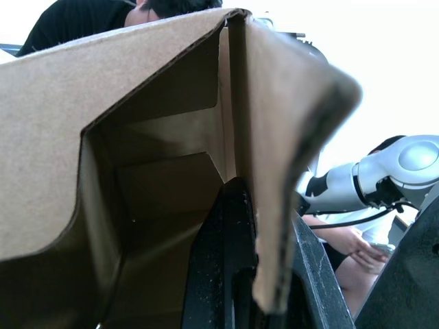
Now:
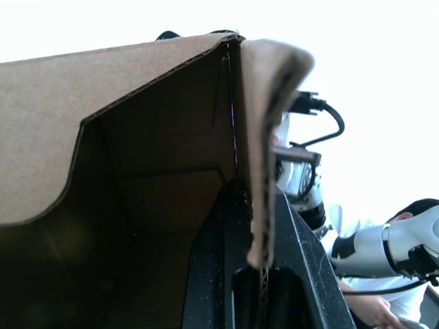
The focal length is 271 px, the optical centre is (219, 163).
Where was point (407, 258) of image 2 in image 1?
[374, 189]
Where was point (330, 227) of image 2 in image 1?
[307, 169]
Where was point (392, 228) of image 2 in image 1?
[362, 163]
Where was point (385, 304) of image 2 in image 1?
[357, 233]
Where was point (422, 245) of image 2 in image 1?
[388, 176]
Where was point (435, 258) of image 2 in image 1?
[400, 187]
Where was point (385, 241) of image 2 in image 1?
[355, 176]
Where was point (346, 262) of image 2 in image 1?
[319, 200]
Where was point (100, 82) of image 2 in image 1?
on the gripper
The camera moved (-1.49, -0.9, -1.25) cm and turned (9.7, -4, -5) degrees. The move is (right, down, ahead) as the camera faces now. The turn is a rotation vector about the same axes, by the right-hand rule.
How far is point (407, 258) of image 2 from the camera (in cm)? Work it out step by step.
In image 1: (374, 189)
Lens distortion: small
Corrected for the turn = (374, 189) rotated by (-9.7, 4, 5) degrees = (401, 254)
Shift in x = 401 − 407 = -6 px, too small to triangulate
Estimated depth ≈ 31.0 cm
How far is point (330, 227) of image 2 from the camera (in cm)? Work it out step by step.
In image 1: (307, 169)
Lens distortion: small
Corrected for the turn = (307, 169) rotated by (-9.7, 4, 5) degrees = (328, 225)
Shift in x = 328 − 330 = -2 px, too small to triangulate
Estimated depth ≈ 43.2 cm
